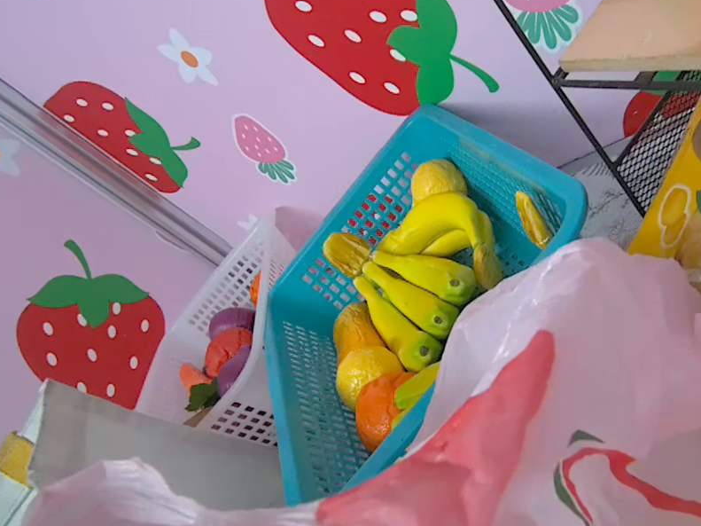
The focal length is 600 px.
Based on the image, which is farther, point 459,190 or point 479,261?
point 459,190

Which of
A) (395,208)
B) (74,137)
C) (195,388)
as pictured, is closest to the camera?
(395,208)

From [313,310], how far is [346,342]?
0.088m

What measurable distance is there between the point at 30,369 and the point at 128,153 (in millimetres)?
285

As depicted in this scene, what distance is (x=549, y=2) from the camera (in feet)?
1.547

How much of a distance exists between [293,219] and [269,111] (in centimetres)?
17.1

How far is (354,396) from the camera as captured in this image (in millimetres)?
495

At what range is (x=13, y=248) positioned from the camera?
869mm

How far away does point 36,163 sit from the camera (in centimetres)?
90.8

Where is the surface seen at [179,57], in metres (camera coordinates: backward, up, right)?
(-0.716, 0.200, -0.169)

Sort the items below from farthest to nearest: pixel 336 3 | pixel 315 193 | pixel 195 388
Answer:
pixel 315 193 → pixel 195 388 → pixel 336 3

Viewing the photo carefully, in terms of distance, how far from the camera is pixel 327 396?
522mm

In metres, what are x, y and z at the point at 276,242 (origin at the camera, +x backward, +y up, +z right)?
(-0.778, 0.021, -0.081)

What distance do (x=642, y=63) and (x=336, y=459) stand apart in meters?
0.324

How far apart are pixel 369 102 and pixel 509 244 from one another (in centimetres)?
21.1

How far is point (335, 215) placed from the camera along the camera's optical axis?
2.107 ft

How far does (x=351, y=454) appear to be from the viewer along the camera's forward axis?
18.02 inches

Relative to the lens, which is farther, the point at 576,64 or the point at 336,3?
the point at 336,3

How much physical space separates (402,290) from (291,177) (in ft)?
0.929

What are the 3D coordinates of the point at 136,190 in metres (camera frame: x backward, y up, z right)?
(-0.942, 0.090, -0.282)

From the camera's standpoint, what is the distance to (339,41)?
60.3cm

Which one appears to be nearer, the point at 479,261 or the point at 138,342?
the point at 479,261

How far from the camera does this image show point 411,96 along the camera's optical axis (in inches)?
24.06
